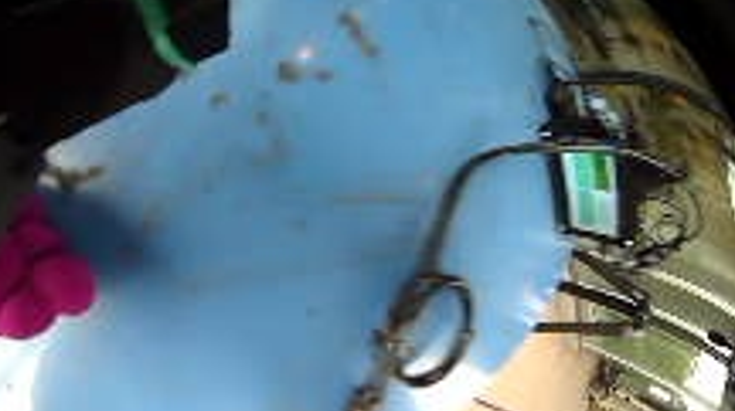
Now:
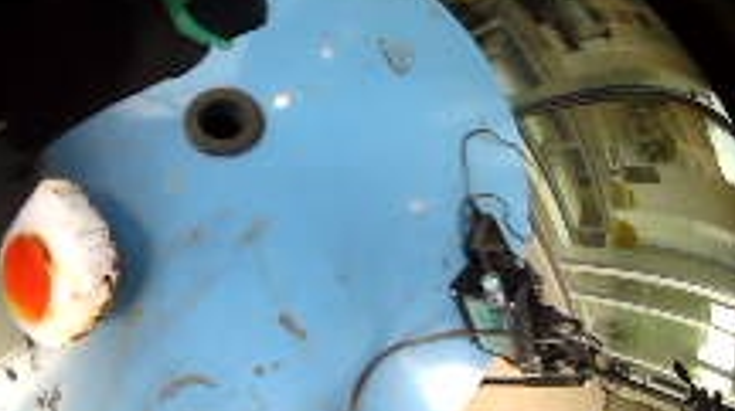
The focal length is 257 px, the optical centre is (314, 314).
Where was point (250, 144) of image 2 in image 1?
out of view
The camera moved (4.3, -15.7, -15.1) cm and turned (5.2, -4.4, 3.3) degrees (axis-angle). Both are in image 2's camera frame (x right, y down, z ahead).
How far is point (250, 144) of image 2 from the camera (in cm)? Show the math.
Match in image 1: out of view, so can't triangulate
Estimated depth ≈ 18.0 cm
